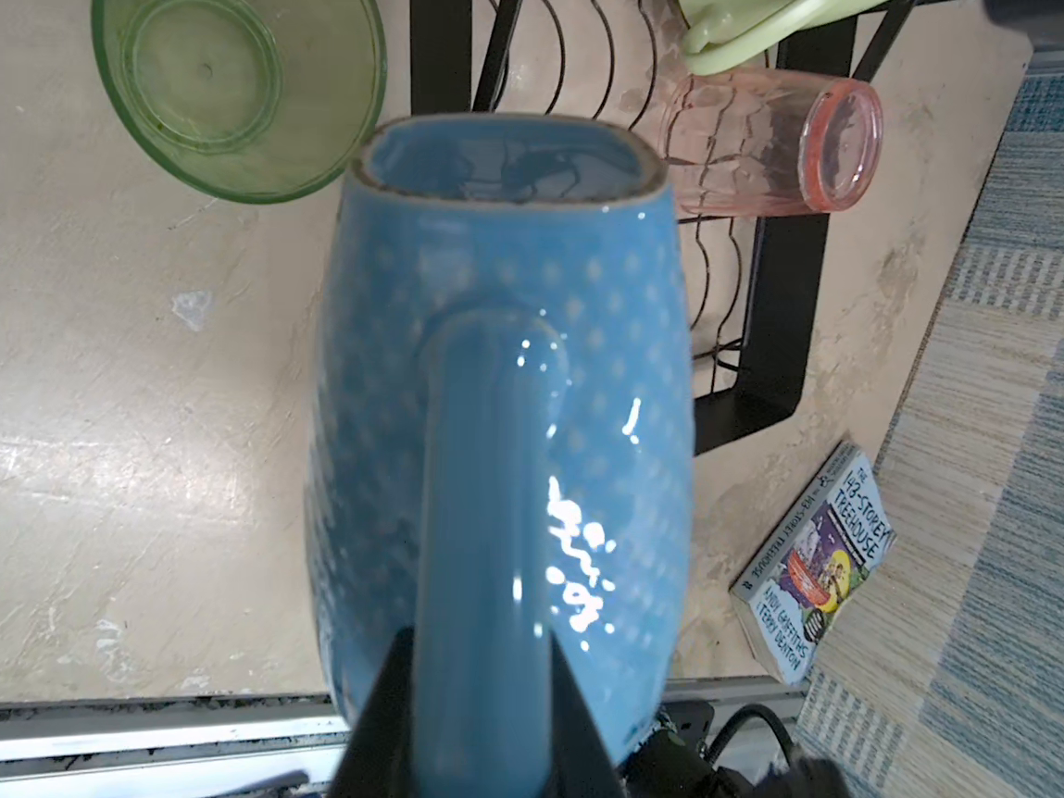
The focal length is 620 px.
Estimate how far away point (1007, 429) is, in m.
0.653
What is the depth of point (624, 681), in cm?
9.1
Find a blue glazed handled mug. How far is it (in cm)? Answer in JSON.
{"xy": [499, 499], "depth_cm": 6.5}
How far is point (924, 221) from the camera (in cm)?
62.7
